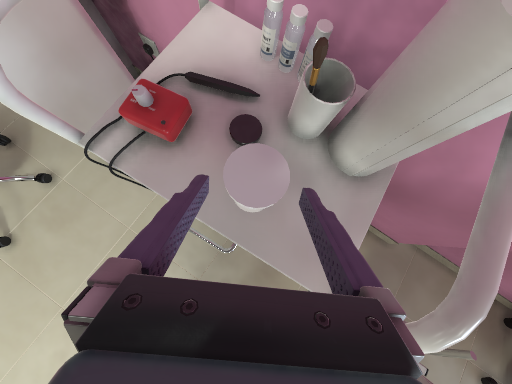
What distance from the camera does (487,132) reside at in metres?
0.368

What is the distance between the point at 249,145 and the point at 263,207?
7.5 centimetres

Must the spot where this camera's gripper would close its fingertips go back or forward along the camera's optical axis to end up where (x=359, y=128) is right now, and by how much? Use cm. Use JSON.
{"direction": "forward", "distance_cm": 7.8}

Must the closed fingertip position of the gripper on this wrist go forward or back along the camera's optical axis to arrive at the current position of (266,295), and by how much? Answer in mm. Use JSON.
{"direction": "back", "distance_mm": 111}

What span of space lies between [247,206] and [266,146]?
75 mm

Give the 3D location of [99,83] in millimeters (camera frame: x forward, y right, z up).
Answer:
(683, -561, 389)

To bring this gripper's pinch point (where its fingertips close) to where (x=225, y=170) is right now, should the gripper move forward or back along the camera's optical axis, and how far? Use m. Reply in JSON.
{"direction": "forward", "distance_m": 0.047}

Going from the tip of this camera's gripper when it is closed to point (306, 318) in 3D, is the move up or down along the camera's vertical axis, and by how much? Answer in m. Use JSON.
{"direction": "down", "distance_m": 0.037}

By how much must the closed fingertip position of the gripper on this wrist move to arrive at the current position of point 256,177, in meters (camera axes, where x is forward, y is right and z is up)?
(0.048, 0.001, 0.015)

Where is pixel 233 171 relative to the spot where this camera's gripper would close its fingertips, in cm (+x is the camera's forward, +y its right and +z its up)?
(4.7, -2.5, 2.1)

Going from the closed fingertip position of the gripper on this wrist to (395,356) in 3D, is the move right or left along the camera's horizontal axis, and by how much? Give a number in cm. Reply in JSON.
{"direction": "right", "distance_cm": 3.5}

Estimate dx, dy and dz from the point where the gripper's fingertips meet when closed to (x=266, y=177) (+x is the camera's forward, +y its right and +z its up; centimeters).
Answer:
(4.9, 1.3, 1.5)

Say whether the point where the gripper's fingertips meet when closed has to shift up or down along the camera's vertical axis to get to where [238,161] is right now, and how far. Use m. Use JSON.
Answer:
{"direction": "up", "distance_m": 0.033}

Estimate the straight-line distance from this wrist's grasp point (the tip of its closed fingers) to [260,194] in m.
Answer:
0.045

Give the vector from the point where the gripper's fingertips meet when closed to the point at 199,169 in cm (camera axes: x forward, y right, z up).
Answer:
(14.1, -9.1, 3.5)

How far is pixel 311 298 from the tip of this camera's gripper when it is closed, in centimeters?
11.6

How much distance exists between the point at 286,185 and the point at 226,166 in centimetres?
7.2

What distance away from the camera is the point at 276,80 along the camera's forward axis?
354 mm

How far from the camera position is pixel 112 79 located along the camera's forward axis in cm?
71.2

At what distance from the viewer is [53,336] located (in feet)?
2.890
